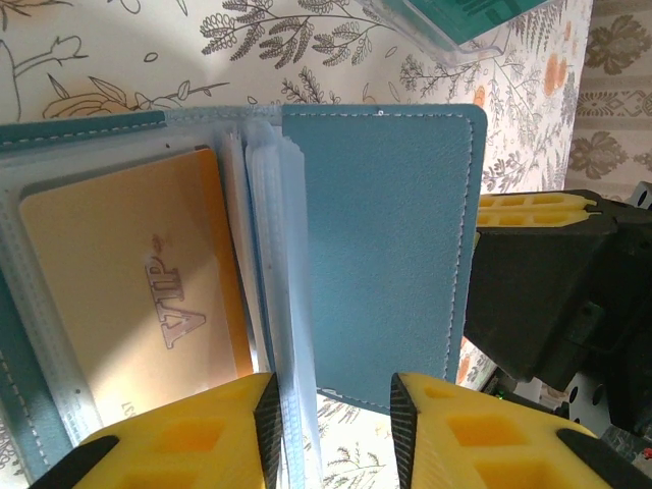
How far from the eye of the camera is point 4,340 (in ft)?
0.318

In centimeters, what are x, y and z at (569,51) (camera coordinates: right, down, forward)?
(26.0, -20.9, 42.4)

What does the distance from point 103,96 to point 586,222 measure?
0.142m

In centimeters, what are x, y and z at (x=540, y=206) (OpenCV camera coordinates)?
(7.5, -1.4, 14.0)

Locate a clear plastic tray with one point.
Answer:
[458, 31]

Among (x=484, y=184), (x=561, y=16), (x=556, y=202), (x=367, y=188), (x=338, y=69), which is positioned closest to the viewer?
(x=367, y=188)

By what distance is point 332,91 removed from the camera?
0.166m

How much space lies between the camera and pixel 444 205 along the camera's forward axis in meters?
0.114

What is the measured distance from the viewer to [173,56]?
0.114 meters

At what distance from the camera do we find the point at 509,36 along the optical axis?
0.294 metres

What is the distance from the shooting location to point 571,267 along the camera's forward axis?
0.380ft

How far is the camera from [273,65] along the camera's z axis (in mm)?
141

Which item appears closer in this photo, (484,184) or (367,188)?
(367,188)

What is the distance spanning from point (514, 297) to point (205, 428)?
0.330ft

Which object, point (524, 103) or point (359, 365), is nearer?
point (359, 365)

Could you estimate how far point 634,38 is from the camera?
0.490 metres

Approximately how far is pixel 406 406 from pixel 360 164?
0.226 ft

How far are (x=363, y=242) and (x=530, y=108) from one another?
0.321 meters

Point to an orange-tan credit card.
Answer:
(122, 295)
